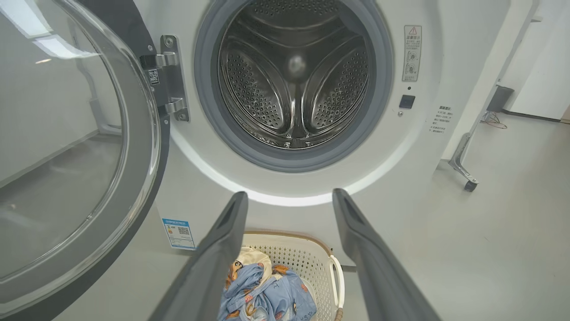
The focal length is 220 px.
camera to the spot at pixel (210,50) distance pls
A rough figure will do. Close to 0.36m.
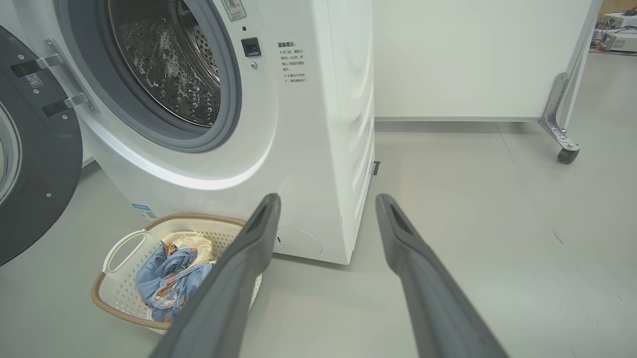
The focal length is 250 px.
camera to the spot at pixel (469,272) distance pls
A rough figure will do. Close to 0.52m.
